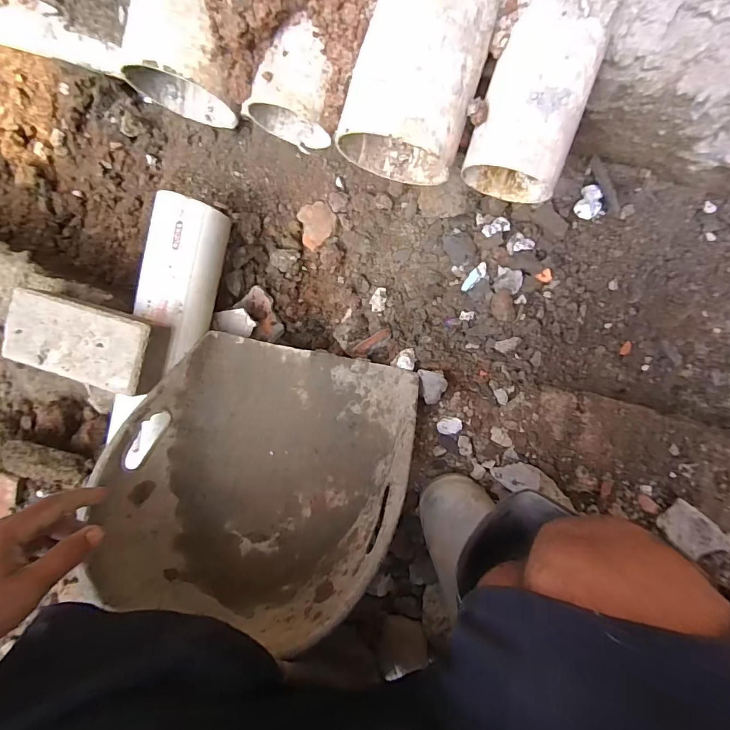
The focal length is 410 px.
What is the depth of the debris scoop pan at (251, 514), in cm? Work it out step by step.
Opposite edges: (363, 360), (274, 656)
True size ≈ 41.2 cm
Size in the image = √((363 − 274)² + (656 − 360)²) = 309 px
Depth = focal length × true size ÷ size in the image = 410 × 41.2 ÷ 309 = 54.7 cm
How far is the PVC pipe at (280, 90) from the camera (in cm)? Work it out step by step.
Opposite edges: (303, 11), (303, 151)
True size ≈ 14.3 cm
Size in the image = 151 − 11 = 140 px
Depth = focal length × true size ÷ size in the image = 410 × 14.3 ÷ 140 = 41.9 cm
